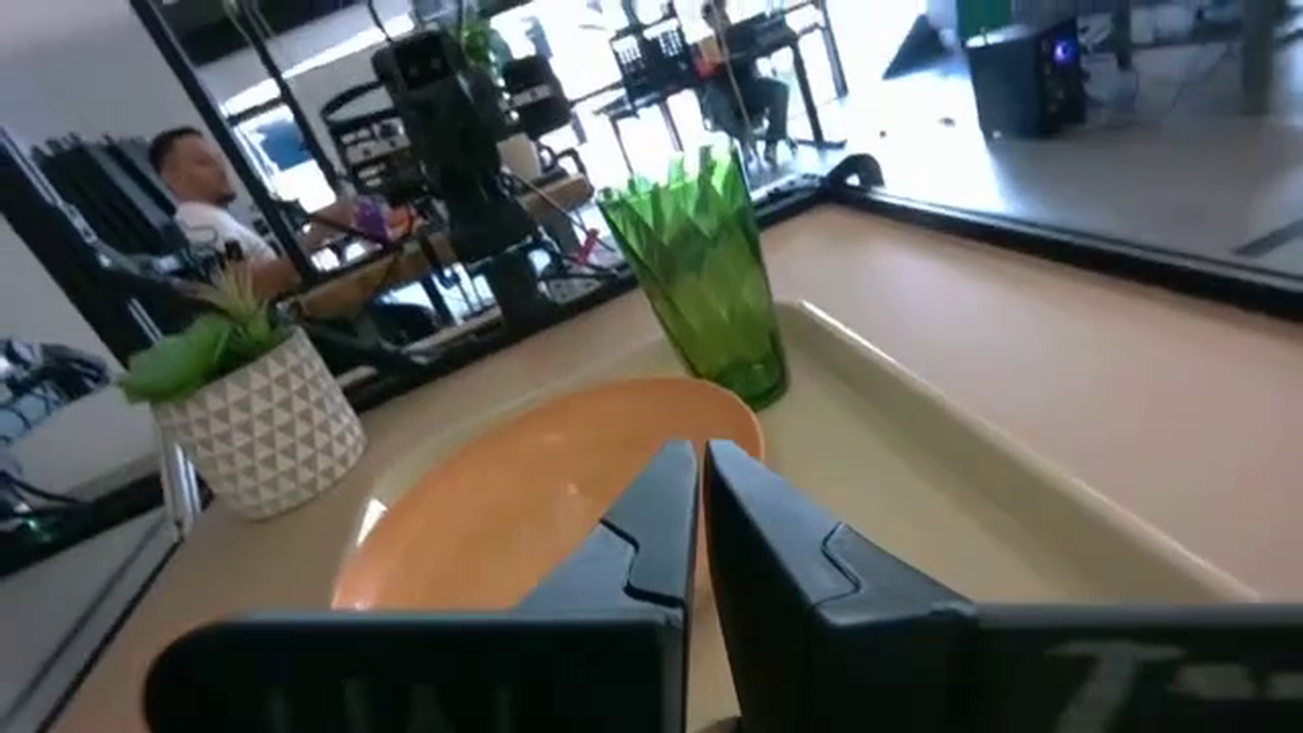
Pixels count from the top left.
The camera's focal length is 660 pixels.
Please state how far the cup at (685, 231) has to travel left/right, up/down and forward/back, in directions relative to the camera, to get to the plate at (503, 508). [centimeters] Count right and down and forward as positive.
[-11.5, 17.0, 4.7]
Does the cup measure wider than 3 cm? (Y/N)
Y.
